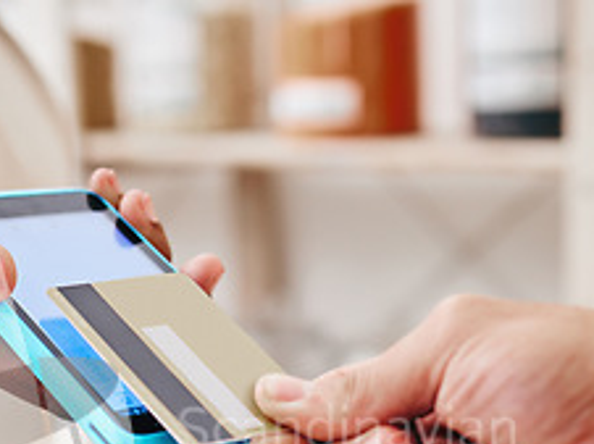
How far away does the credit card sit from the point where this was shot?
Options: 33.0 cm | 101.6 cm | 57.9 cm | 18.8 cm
57.9 cm
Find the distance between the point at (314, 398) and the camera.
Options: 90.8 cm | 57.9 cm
57.9 cm
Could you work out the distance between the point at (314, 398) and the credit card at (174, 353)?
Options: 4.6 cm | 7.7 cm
4.6 cm
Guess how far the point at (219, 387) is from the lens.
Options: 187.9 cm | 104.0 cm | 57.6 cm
57.6 cm
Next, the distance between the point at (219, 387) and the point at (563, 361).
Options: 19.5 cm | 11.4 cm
11.4 cm
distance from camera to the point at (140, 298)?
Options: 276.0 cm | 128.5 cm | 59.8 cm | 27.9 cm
59.8 cm
